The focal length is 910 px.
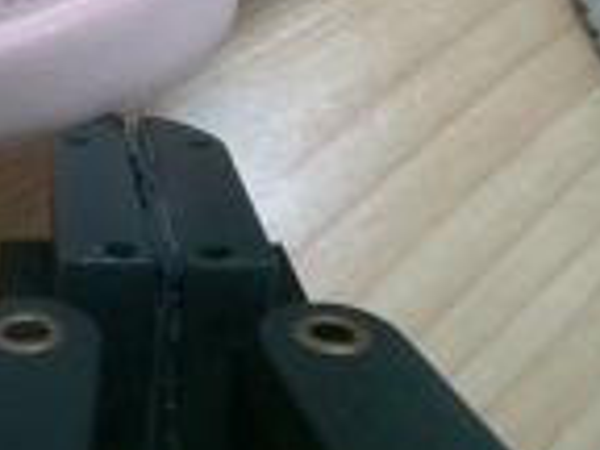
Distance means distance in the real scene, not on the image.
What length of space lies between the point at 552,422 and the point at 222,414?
76mm

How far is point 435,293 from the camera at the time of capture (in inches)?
5.69

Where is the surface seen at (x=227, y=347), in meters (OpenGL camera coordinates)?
(-0.006, -0.010, -0.075)

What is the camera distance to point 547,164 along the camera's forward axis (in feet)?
0.538

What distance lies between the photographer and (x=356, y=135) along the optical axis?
0.154 m

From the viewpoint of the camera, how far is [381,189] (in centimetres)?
15.0

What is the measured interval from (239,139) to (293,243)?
0.063ft

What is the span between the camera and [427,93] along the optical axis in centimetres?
16.3

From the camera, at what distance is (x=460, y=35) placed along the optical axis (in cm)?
17.2

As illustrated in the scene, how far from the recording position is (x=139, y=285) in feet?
0.235

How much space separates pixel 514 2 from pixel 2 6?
0.112 meters

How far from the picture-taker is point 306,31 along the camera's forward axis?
16.1 cm

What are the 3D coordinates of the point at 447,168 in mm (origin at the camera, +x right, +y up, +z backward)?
(23, 9, -157)

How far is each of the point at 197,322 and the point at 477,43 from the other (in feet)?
0.370

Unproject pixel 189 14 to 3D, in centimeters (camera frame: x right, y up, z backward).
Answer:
(-1.2, 2.3, -10.0)

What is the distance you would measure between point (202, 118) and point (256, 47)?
18 millimetres

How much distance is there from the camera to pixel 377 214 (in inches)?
5.82
